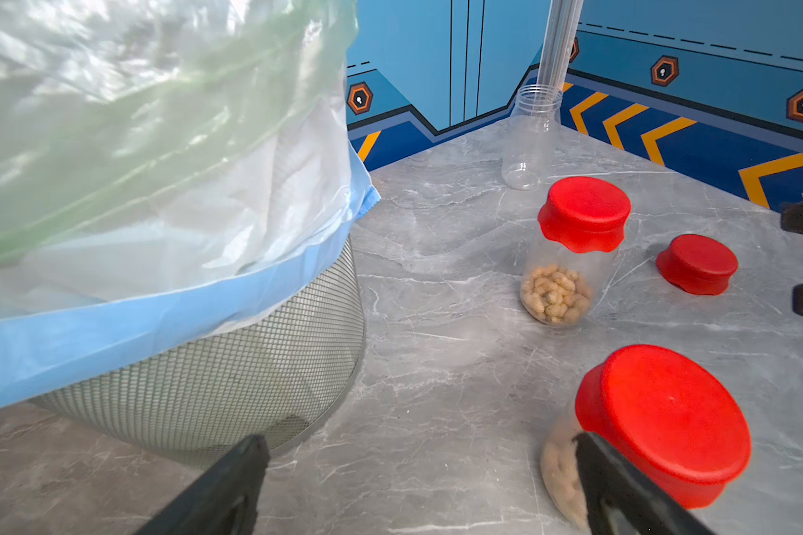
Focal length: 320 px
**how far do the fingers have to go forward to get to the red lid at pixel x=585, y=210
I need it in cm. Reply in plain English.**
Counting only the direction the gripper points, the red lid at pixel x=585, y=210 is ahead of the jaw tips by 19.1cm.

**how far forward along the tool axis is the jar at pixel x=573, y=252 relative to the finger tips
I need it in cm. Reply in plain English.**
The along-axis distance from the fingertips to the jar at pixel x=573, y=252 works out to 18.9cm.

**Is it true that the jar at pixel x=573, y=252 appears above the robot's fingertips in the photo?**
Yes.

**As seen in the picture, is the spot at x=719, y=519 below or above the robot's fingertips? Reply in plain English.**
In the picture, the spot at x=719, y=519 is below the robot's fingertips.

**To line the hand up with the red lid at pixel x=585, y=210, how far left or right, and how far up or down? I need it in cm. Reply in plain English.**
Aiming the tool tip at the red lid at pixel x=585, y=210 without moving forward requires 13.1cm right and 0.9cm up.

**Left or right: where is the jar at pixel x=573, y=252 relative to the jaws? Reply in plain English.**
The jar at pixel x=573, y=252 lies to the gripper's right.

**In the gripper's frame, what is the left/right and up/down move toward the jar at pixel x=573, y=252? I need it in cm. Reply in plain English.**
In gripper coordinates, pointing the fingers straight at the jar at pixel x=573, y=252 calls for a shift of 12.8cm right and 2.5cm down.

